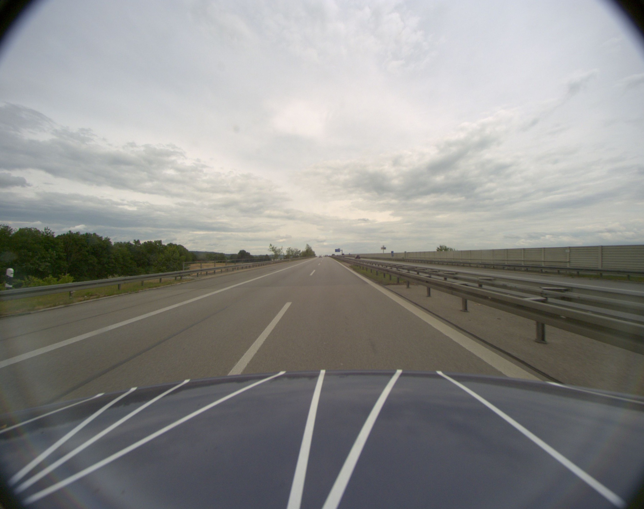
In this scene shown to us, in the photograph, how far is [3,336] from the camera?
17.2 ft

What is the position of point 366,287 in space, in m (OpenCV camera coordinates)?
(2.05, 1.47, 10.83)

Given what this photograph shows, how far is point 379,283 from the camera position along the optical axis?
11832 mm

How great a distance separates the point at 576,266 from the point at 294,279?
70.0ft

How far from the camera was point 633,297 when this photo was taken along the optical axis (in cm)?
901

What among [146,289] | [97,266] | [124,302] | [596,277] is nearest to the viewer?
[124,302]

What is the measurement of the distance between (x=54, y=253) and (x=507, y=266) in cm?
10143

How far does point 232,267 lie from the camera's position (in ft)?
74.4

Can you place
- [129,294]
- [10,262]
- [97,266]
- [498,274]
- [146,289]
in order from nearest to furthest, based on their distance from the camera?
[129,294]
[146,289]
[498,274]
[10,262]
[97,266]

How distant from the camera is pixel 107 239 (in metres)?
79.7

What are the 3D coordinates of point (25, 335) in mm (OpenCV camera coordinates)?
(-6971, 1824, 5288)

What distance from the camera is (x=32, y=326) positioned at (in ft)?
19.7

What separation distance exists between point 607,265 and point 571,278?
76.9 inches

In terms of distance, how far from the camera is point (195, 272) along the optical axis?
53.5 ft

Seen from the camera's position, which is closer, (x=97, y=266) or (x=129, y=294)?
(x=129, y=294)

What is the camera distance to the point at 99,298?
9634mm

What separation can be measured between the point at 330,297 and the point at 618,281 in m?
18.6

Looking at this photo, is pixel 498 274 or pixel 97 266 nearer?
pixel 498 274

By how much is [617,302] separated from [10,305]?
21541 mm

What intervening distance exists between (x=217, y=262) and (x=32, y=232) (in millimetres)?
76369

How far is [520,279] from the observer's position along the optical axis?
14948 millimetres

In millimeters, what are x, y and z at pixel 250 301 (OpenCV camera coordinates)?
(-2695, 1638, 8346)

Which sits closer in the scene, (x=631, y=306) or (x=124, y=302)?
(x=631, y=306)
